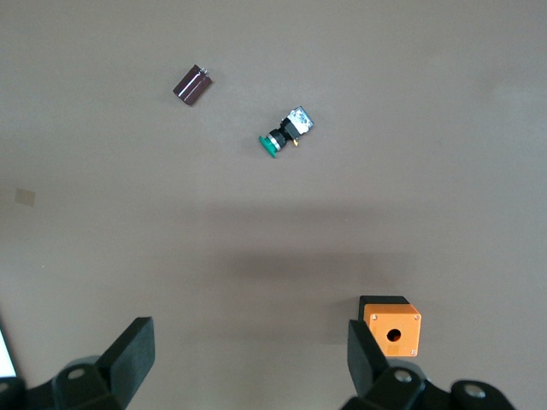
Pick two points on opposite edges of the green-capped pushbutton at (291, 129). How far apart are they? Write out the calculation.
Real size ≈ 7.8 cm
Endpoints: (267, 150), (309, 116)
Apparent size = √((309 - 267)² + (150 - 116)²) = 54 px
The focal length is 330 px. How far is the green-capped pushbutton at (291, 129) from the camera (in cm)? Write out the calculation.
Depth = focal length · real size / apparent size = 330 · 7.8 / 54 = 47.7 cm
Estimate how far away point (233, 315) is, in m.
0.556
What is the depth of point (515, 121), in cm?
50.4
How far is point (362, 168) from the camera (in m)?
0.515
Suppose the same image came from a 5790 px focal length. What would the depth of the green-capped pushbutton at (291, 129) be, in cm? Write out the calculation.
Depth = focal length · real size / apparent size = 5790 · 7.8 / 54 = 836.3 cm
